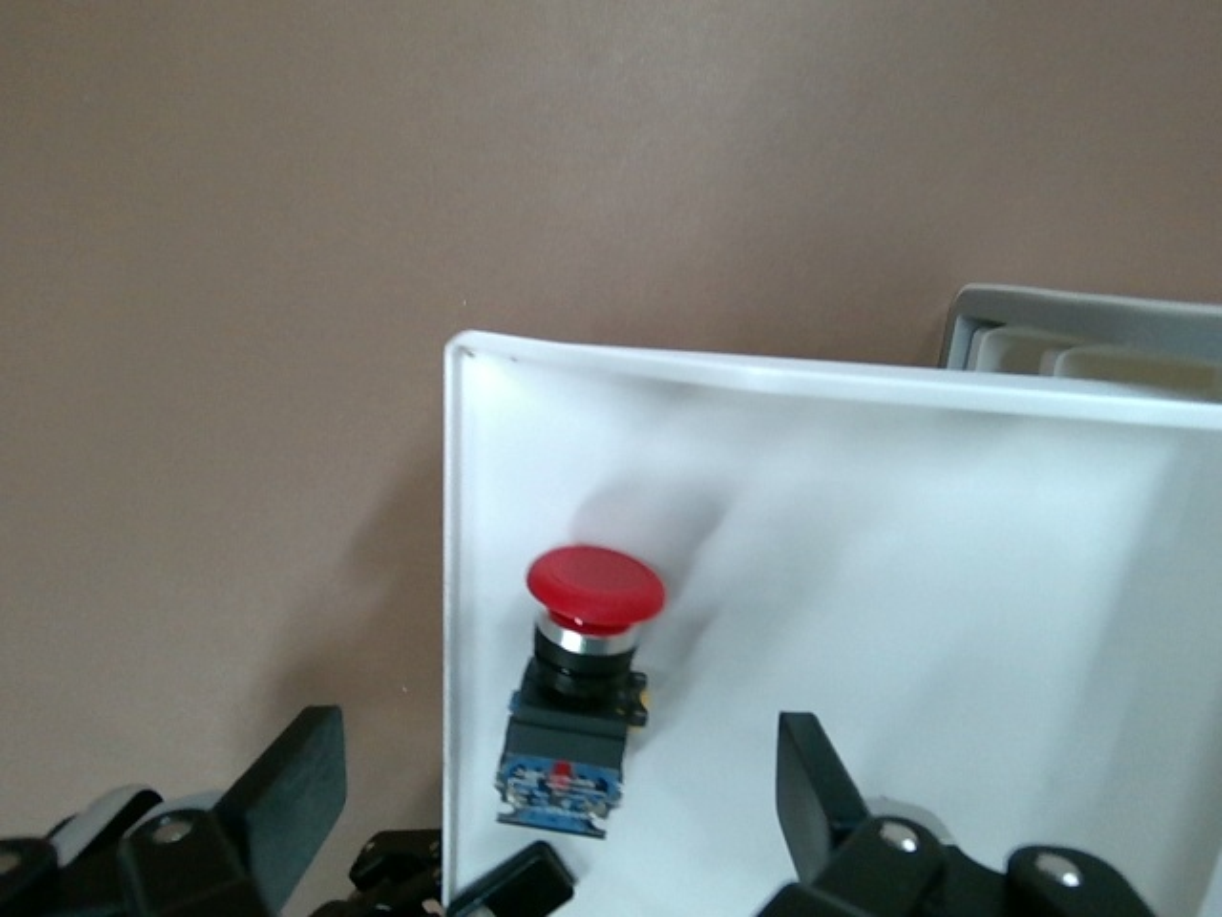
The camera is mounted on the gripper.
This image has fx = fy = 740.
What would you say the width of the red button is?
Probably around 27 mm.

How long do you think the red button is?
About 38 mm, I think.

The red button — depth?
The depth is 210 mm.

